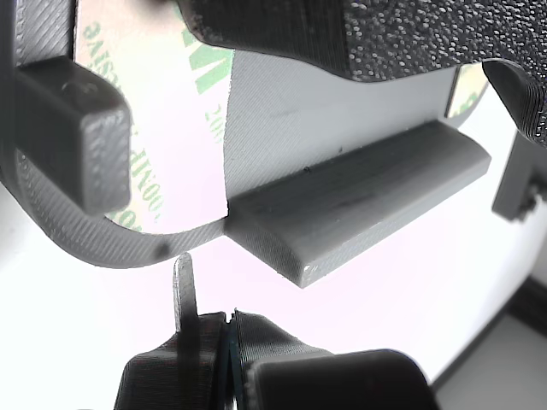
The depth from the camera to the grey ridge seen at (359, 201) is 13 cm.
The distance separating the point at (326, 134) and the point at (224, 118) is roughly 3 cm.
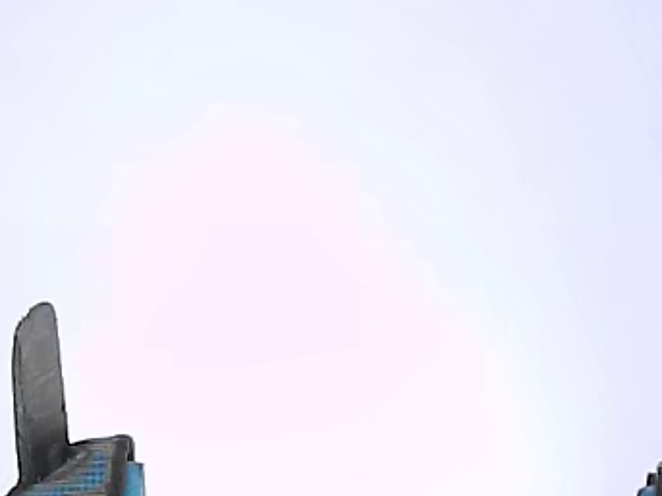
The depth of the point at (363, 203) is 31 cm.
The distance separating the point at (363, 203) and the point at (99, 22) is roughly 9 cm.
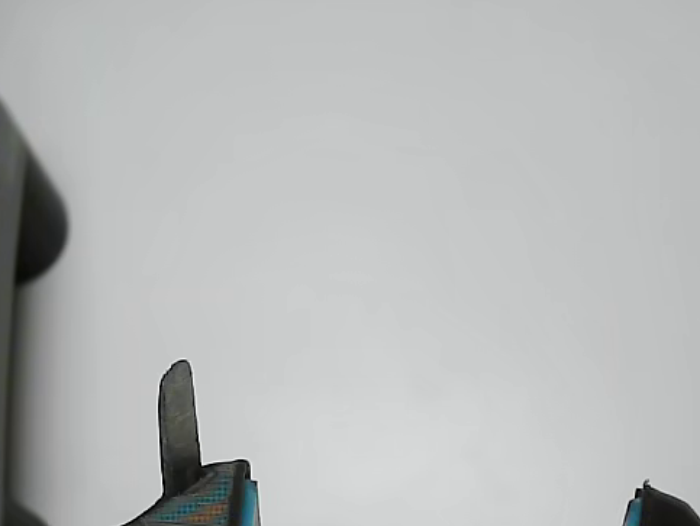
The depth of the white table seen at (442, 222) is 32 cm.
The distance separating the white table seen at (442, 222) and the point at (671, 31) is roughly 12 cm.
